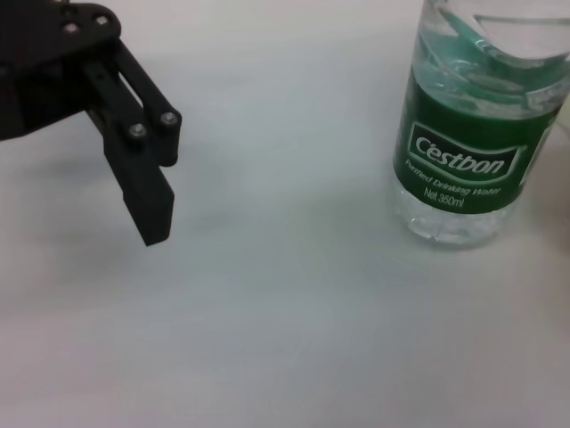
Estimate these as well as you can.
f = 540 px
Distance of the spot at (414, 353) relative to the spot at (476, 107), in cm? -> about 10.1 cm
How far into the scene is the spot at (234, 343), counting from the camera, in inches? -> about 8.9 in
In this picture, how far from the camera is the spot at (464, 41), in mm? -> about 180 mm
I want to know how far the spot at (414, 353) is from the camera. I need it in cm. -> about 22.3 cm
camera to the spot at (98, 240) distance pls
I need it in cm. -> about 26.0 cm
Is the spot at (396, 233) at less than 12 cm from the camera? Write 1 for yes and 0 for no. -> 0
